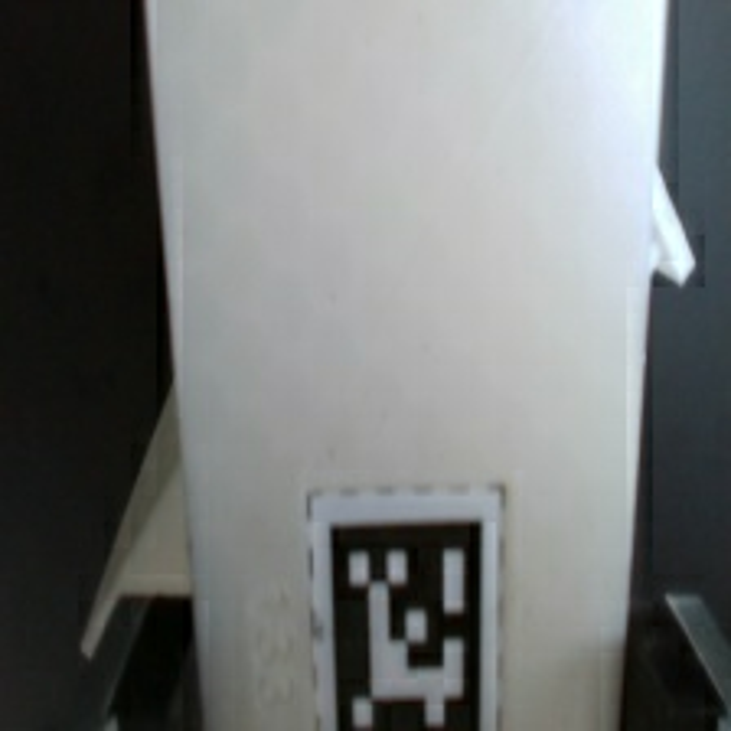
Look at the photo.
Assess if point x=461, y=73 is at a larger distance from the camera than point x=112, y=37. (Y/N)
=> N
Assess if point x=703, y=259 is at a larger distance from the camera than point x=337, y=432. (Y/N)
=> Y
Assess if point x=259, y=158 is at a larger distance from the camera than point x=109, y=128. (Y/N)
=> N
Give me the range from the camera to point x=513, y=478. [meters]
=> 0.067 metres
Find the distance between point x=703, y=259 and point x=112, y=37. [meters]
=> 0.272 metres
